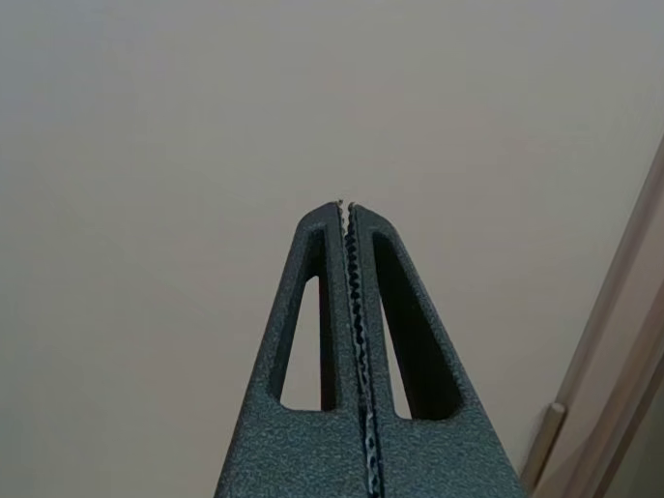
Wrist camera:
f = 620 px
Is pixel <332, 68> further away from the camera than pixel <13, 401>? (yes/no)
no
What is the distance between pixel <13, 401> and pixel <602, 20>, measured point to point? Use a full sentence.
A straight line from pixel <13, 401> to pixel <602, 20> would be 66.8 cm long.
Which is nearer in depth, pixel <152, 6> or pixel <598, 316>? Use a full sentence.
Pixel <152, 6> and pixel <598, 316> differ in depth, and the closer of them is pixel <152, 6>.
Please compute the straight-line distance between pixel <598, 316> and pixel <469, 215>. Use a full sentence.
The actual distance between pixel <598, 316> and pixel <469, 215> is close to 16.1 cm.
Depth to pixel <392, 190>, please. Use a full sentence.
From where the picture was taken, pixel <392, 190> is about 53.7 cm away.
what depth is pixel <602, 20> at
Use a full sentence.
The range from the camera to pixel <602, 20> is 47.2 cm.
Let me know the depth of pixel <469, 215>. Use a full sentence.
The camera's distance to pixel <469, 215> comes out to 54.5 cm.
